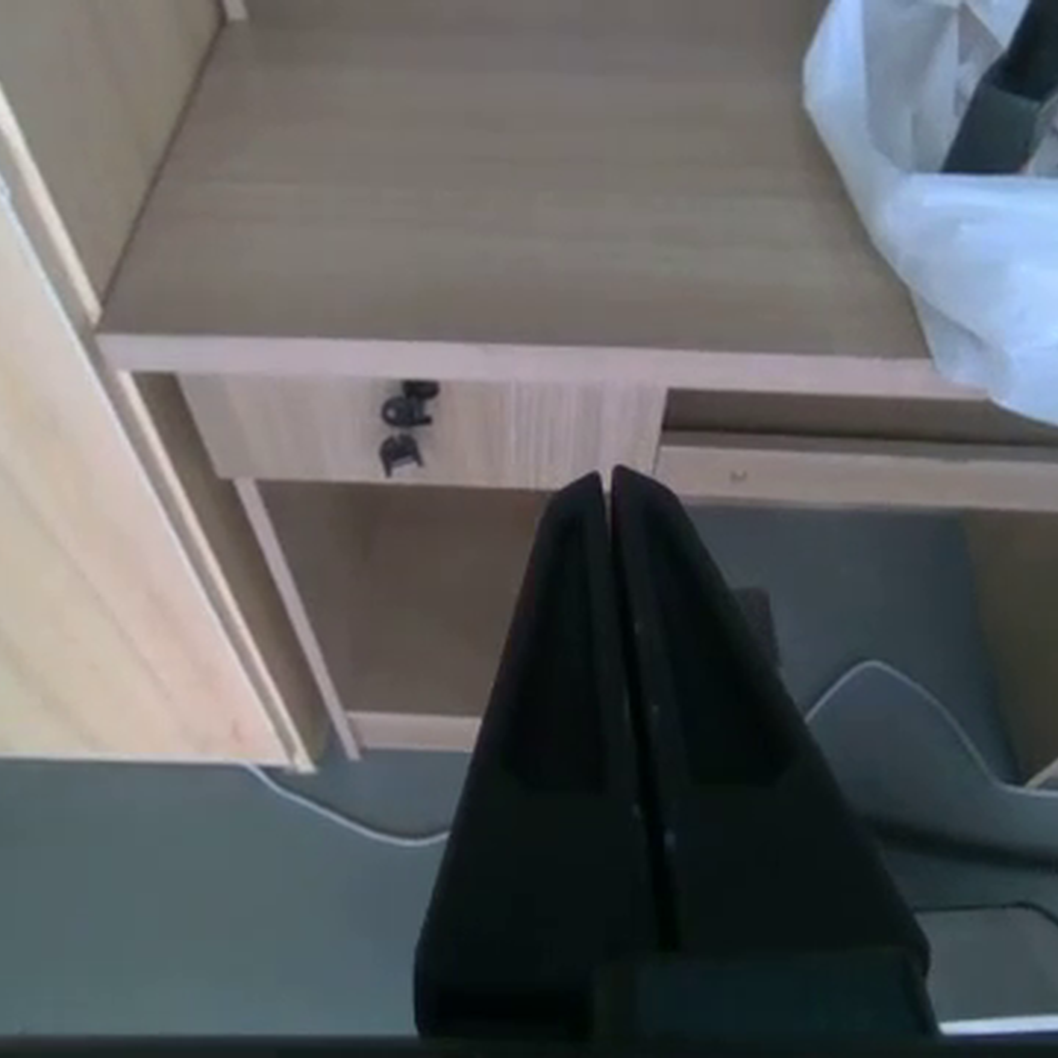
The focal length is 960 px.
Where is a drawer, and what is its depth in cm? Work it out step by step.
Pixel: (515, 436)
Edge pixels: (197, 427), (655, 438)
Size in the image = √((655 - 197)² + (438 - 427)²) = 458 px
Physical size ≈ 29.8 cm
Distance = focal length × physical size / size in the image = 960 × 29.8 / 458 = 62.5 cm
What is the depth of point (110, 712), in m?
0.968
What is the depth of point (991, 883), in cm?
107.1
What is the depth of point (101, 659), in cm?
86.9
